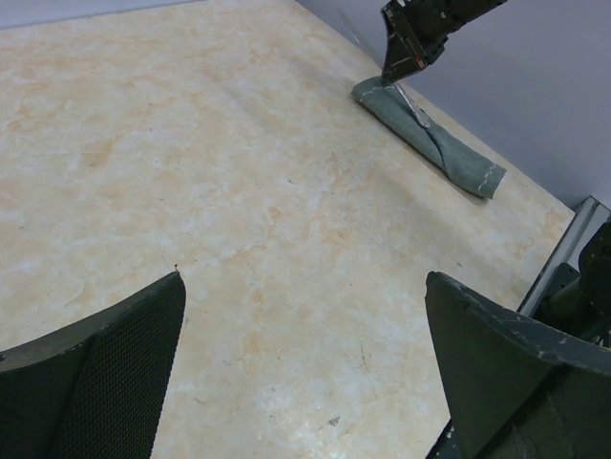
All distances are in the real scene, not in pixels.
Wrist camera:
* **d(the spot at column 606, row 185, the spot at column 98, row 20):** 84.5 centimetres.
* **Euclidean the spot at column 270, row 160–the spot at column 336, row 428:** 32.3 centimetres.
* **depth of the spot at column 270, row 160:** 53.0 centimetres.
* **3D distance between the spot at column 521, row 156 and the spot at column 177, row 37:** 62.5 centimetres.
